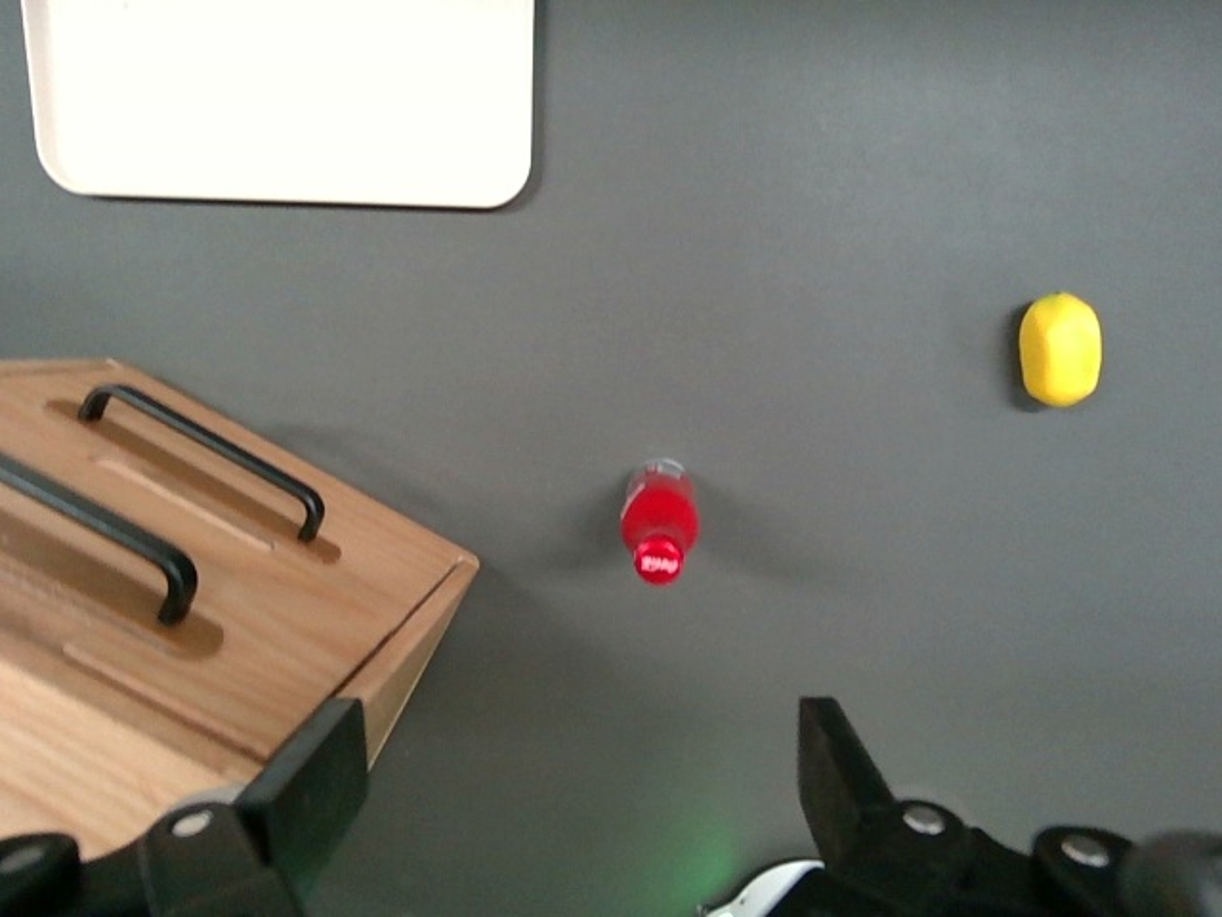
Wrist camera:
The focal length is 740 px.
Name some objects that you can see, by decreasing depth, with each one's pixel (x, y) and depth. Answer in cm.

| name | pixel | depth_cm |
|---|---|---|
| white tray | [356, 102] | 54.5 |
| yellow lemon | [1060, 335] | 51.7 |
| red bottle | [659, 516] | 45.0 |
| wooden box | [310, 589] | 42.6 |

